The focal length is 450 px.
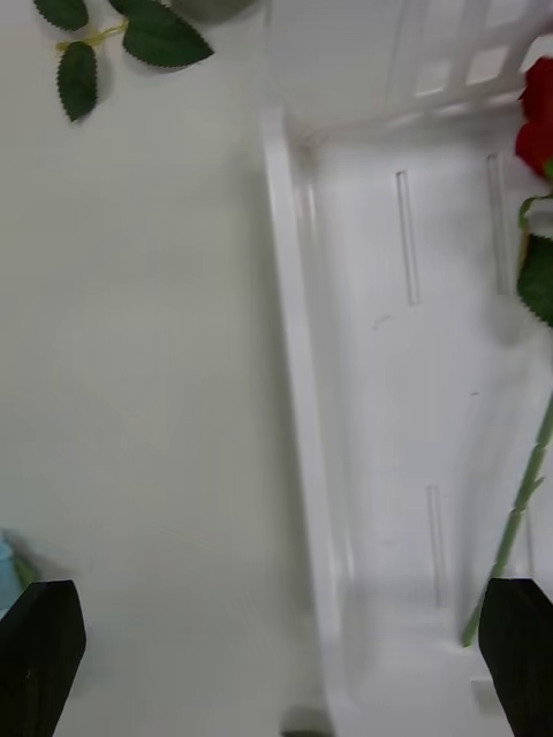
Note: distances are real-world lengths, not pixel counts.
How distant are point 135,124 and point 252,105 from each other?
78 millimetres

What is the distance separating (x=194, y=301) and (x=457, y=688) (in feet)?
0.89

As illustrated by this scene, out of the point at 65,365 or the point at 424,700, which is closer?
the point at 424,700

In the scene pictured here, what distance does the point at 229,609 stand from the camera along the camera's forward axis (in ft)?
0.98

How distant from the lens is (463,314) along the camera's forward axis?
24.6 centimetres

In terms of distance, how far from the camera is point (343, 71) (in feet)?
0.68

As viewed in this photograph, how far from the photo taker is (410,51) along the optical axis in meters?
0.20

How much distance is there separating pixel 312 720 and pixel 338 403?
21.4 centimetres

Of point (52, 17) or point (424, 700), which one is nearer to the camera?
point (424, 700)

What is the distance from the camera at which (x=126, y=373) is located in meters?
0.30

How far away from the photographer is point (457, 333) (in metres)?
0.25

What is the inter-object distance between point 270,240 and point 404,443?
0.14 meters

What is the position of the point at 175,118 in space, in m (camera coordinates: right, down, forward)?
(-0.060, -0.158, 0.282)

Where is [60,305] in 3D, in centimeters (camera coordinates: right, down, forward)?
(-14.4, -4.4, 30.8)

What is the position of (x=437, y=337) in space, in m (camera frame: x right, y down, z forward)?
(0.092, -0.018, 0.250)

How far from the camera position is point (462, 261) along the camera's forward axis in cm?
24.4

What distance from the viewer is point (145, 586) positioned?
312 mm

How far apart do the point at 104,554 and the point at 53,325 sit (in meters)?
0.16

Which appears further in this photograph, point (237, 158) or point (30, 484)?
point (30, 484)

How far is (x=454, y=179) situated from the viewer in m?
0.24
